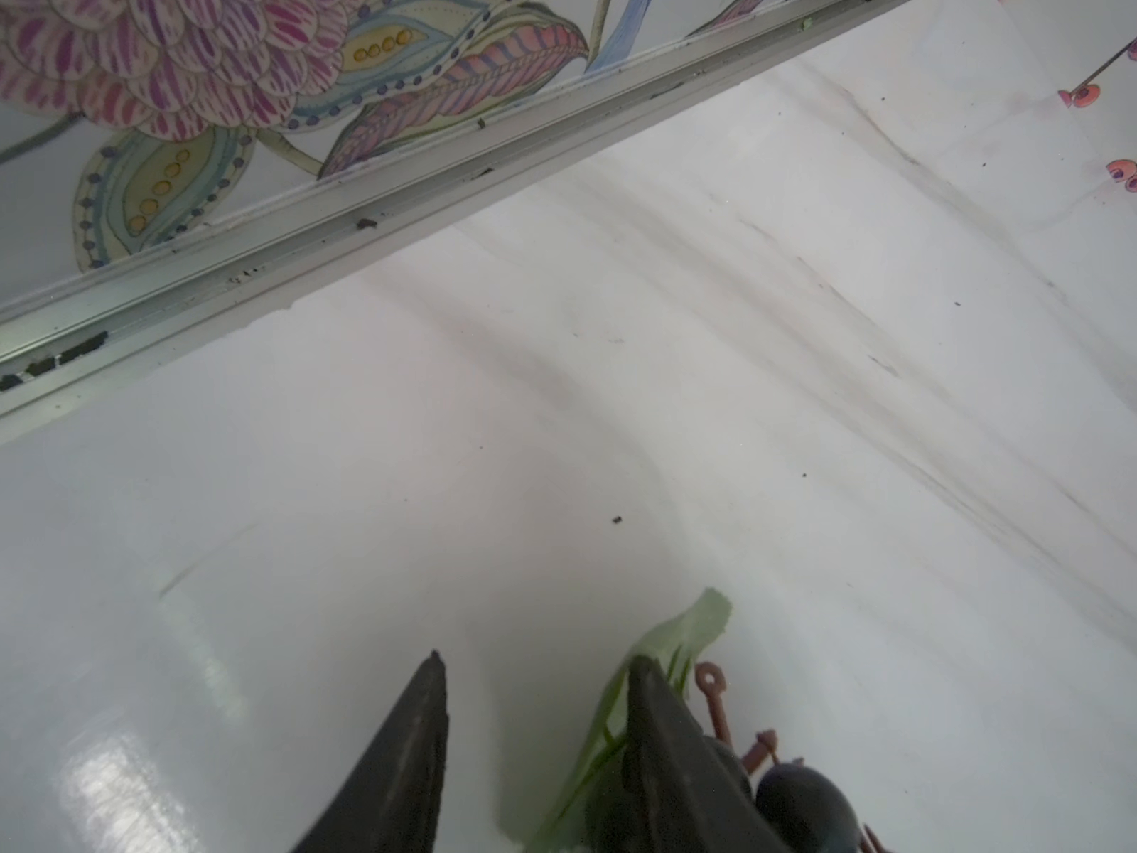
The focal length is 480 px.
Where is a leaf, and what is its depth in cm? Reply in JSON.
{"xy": [150, 188], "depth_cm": 14.6}
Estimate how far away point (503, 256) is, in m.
0.147
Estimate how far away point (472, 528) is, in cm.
12.7
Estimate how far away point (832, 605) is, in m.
0.159
